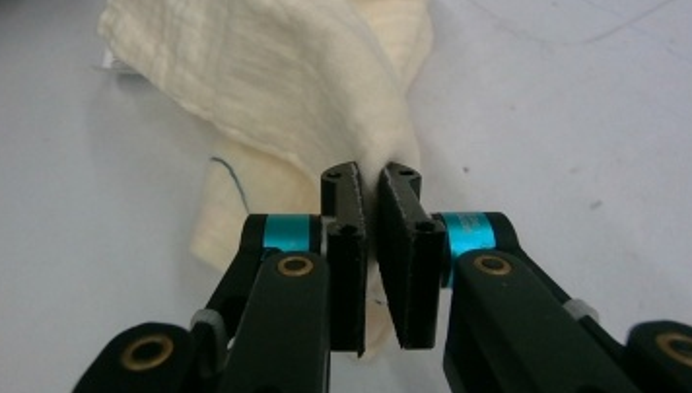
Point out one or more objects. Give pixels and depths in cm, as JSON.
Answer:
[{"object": "cloth", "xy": [300, 57], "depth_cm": 15.9}]

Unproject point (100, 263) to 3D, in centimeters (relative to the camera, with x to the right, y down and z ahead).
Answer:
(-9.8, 2.7, 16.4)

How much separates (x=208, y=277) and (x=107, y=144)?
0.305ft

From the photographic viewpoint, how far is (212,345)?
0.06 metres

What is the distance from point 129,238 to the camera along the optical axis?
0.17 metres

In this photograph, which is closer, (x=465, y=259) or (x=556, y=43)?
(x=465, y=259)

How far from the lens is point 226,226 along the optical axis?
6.43 inches

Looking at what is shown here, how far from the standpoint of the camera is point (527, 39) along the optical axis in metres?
0.19

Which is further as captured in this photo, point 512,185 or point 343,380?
point 512,185

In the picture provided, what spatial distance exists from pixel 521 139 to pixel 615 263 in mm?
54

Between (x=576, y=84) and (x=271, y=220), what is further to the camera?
(x=576, y=84)

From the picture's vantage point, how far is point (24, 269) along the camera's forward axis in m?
0.17

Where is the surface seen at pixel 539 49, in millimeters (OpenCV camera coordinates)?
(84, -64, 186)

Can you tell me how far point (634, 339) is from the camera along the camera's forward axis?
0.187 feet

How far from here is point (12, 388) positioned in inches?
5.70

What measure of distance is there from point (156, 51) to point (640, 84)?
204mm

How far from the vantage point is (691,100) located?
0.538 ft

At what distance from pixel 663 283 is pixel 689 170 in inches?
1.75
